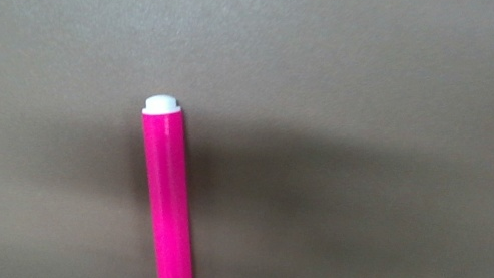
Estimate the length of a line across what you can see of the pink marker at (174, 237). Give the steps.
Actual size ≈ 1.5 cm
Opposite edges: (154, 239), (189, 237)
Size in the image = sqrt((189 - 154)^2 + (239 - 237)^2) = 35 px
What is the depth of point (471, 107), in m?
0.153
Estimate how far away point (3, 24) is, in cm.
14.8
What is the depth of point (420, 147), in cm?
15.9
